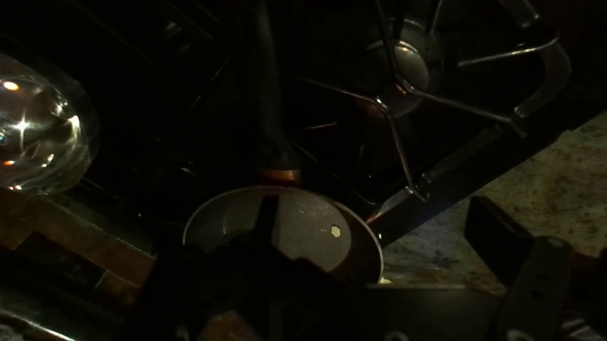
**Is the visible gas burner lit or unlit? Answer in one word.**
Unlit

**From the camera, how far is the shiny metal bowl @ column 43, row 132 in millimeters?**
283 millimeters.

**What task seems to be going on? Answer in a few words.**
Handling a pan while cooking

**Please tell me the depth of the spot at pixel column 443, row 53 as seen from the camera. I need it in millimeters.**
306 millimeters.

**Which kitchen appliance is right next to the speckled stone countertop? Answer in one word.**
Stove

